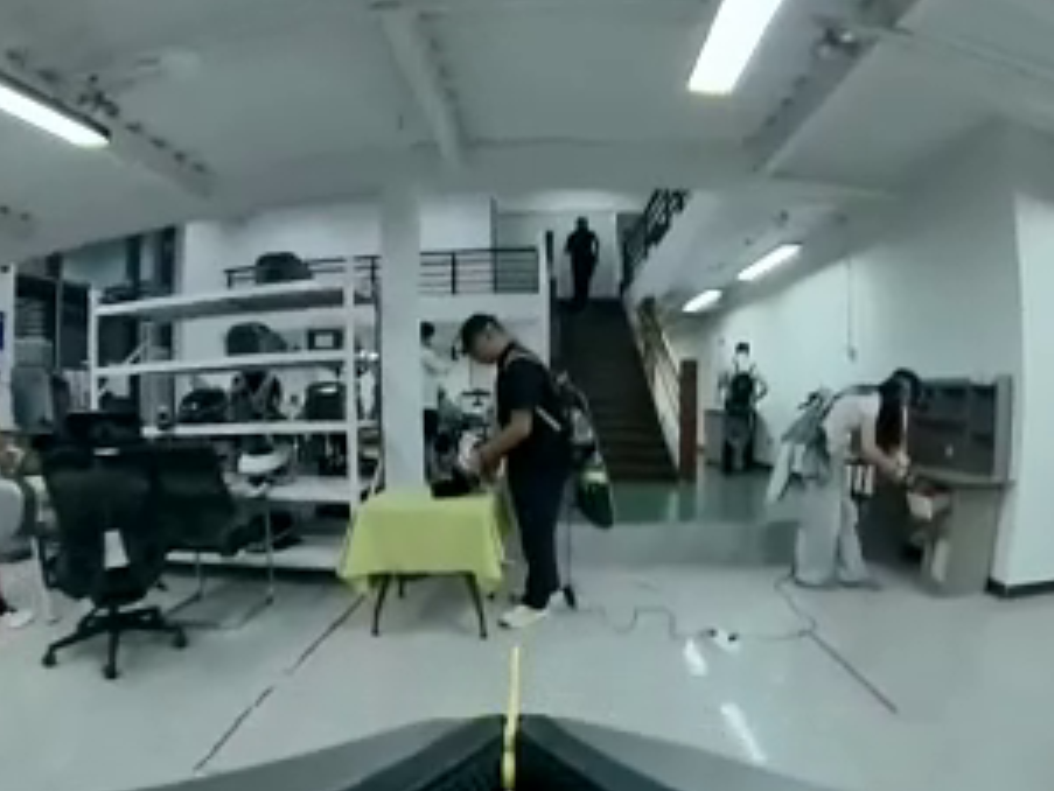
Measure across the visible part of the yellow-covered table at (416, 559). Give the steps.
True span ≈ 77.0 cm
Endpoints: (341, 557), (502, 563)
Apparent span = sqrt((502 - 341)^2 + (563 - 557)^2) = 161 px
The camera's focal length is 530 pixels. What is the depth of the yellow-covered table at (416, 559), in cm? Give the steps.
Depth = focal length * true span / apparent span = 530 * 77.0 / 161 = 253.5 cm
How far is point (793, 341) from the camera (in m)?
5.192
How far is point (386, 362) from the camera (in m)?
3.567
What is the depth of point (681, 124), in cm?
302.2
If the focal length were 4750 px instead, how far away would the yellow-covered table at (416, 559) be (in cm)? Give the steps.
Depth = focal length * true span / apparent span = 4750 * 77.0 / 161 = 2271.7 cm
